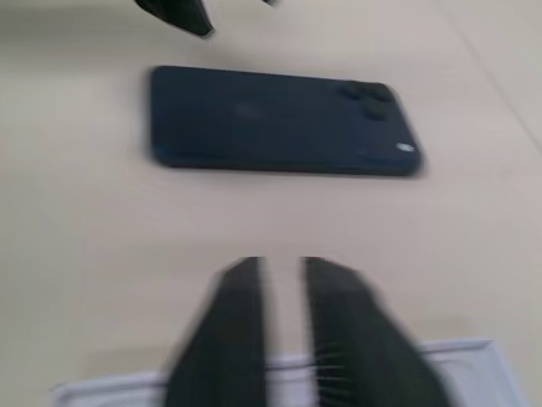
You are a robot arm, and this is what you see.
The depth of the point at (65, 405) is 16.0 centimetres.
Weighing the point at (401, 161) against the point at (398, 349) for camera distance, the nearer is the point at (398, 349).
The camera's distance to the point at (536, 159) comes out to 31.4 centimetres.
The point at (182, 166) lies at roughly 23.9 centimetres from the camera.
